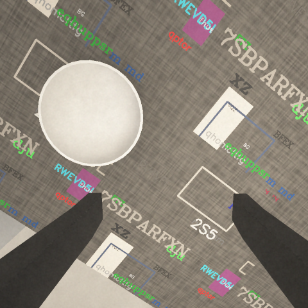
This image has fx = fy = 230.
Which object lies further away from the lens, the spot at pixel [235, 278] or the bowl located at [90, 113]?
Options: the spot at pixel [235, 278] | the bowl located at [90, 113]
the spot at pixel [235, 278]
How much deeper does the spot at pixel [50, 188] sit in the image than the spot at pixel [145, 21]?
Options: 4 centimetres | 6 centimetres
6 centimetres
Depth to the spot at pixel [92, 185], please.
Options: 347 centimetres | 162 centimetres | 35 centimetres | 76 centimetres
35 centimetres
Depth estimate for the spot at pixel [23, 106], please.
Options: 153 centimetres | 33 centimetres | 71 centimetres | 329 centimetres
33 centimetres
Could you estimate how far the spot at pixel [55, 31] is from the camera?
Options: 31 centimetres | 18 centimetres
31 centimetres
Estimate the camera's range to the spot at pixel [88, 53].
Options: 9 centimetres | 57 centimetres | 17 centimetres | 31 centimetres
31 centimetres
